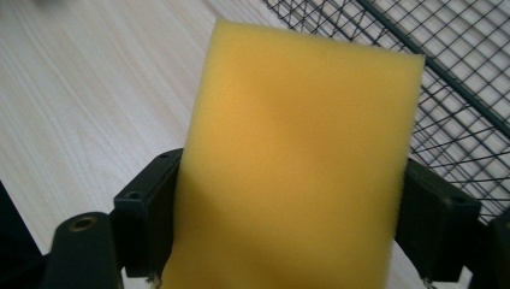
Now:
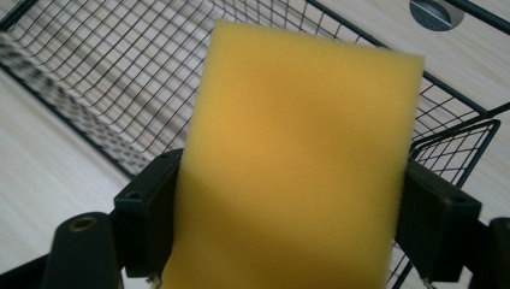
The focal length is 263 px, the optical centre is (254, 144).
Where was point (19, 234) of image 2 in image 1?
[163, 107]
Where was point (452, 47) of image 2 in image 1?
out of view
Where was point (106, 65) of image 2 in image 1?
out of view
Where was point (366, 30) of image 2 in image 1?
out of view
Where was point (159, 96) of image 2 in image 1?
out of view
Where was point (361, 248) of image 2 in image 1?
moved
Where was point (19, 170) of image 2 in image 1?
[171, 46]
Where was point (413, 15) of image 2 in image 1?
out of view
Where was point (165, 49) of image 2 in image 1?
out of view
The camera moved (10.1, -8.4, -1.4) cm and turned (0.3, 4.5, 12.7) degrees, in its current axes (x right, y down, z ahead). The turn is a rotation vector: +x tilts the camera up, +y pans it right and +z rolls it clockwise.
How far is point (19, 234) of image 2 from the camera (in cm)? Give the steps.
In image 1: (163, 107)
Lens distortion: small
Corrected for the turn = (163, 107) rotated by (-0.3, -4.5, -12.7) degrees = (133, 131)
Shift in x = 133 - 19 = 114 px
Pixels from centre = 133 - 254 = -121 px
Depth = (focal length * move right - pixels from centre * move ahead) / shift = (263 * 10.1 - (-121) * (-1.4)) / 114 = (2656.3 - 169.4) / 114 = 2486.9 / 114 = 21.8 cm
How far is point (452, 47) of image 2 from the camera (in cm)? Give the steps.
In image 1: out of view, so can't triangulate
Depth by eye ≈ 22.9 cm
